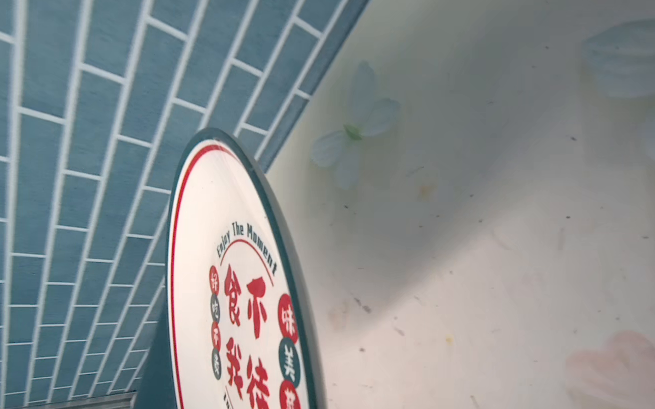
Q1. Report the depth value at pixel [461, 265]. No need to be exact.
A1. Approximately 9 in.

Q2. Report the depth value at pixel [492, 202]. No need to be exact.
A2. Approximately 9 in.

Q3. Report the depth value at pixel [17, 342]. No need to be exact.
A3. Approximately 22 in.

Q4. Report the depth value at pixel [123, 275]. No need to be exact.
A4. Approximately 21 in.

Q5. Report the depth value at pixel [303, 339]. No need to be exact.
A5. Approximately 3 in.

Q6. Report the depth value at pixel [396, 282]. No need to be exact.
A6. Approximately 10 in.

